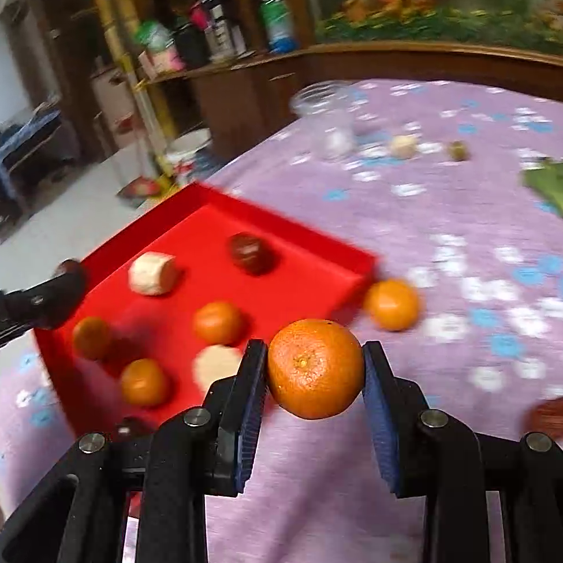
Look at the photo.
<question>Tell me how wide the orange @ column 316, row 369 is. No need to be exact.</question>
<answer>0.03 m or so.</answer>
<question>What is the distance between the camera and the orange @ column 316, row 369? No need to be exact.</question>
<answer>Roughly 0.10 m.</answer>
